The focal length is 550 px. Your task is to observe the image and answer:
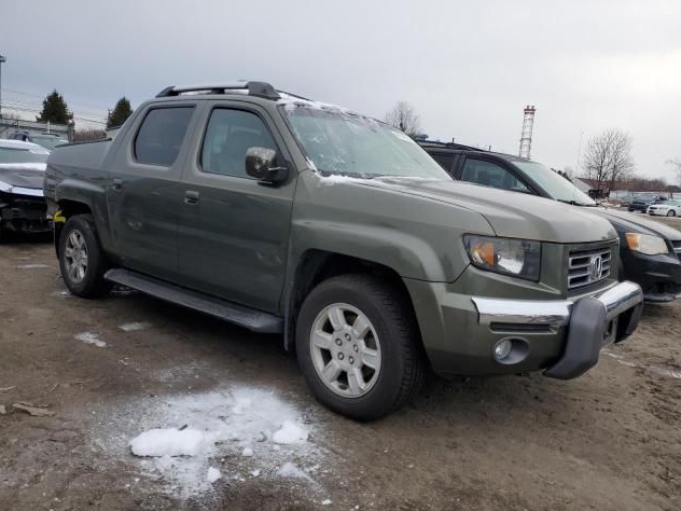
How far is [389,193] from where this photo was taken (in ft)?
9.86

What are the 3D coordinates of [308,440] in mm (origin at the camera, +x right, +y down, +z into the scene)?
(-167, 971, 2879)

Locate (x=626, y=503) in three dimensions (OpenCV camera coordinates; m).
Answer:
(1.34, 1.16, 2.56)

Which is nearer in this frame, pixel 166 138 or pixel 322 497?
pixel 322 497

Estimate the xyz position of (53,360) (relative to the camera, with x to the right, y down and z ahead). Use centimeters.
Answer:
(-196, 72, 374)

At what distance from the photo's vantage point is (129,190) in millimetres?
4396

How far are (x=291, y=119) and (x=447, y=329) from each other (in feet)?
5.81

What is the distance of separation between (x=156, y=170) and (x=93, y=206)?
1033 millimetres

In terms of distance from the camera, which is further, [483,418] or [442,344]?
[483,418]

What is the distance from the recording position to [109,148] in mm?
4787

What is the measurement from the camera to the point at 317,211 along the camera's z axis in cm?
319

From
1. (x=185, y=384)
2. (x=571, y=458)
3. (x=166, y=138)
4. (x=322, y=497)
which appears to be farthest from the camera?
(x=166, y=138)

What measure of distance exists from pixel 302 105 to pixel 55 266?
462 cm

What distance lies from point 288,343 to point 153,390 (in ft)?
2.85

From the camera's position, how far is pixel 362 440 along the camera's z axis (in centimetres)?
292

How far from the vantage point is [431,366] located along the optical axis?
2.92 meters

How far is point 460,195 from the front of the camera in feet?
10.2

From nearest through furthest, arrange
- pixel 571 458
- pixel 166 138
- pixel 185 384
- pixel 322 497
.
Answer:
1. pixel 322 497
2. pixel 571 458
3. pixel 185 384
4. pixel 166 138

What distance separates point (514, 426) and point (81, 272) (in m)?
4.08

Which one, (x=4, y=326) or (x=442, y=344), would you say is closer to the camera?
(x=442, y=344)

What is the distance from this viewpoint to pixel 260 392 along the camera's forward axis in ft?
11.3

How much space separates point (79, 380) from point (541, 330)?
277 centimetres

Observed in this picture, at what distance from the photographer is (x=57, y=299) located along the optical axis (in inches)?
207
